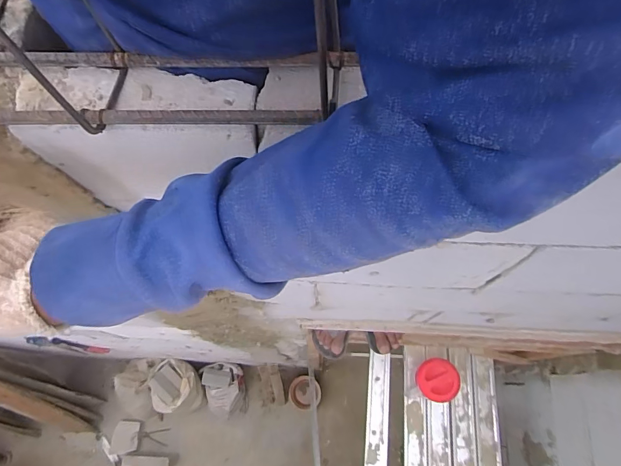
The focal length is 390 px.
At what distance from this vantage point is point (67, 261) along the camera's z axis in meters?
0.217

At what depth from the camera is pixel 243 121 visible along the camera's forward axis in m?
0.256

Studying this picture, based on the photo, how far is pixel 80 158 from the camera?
309 millimetres

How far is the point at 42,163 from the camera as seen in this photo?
1.023ft

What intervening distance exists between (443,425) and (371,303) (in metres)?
0.840

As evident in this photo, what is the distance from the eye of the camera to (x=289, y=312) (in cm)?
89.5

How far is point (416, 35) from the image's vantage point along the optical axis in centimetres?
13.0

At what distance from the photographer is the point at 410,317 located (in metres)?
0.901

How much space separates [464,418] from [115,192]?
1.371m

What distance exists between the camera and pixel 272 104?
0.284 m

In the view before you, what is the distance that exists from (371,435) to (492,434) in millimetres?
398

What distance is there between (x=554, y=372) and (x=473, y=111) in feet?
5.368

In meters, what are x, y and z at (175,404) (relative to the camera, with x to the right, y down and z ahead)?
(-0.843, 1.076, 2.468)

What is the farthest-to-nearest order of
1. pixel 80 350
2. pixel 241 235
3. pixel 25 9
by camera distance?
pixel 80 350 → pixel 25 9 → pixel 241 235

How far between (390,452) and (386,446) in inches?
0.81

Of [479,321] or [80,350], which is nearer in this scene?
[479,321]

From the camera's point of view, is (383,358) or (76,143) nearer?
(76,143)

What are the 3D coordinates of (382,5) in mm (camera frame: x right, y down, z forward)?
(25, -78, 135)

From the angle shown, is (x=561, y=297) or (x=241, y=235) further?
(x=561, y=297)

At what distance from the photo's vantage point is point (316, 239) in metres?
0.181

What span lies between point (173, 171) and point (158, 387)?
2513 mm

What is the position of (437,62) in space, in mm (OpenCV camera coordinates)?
(43, -57, 133)

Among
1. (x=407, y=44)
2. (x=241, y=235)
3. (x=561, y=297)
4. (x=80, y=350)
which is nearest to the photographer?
(x=407, y=44)
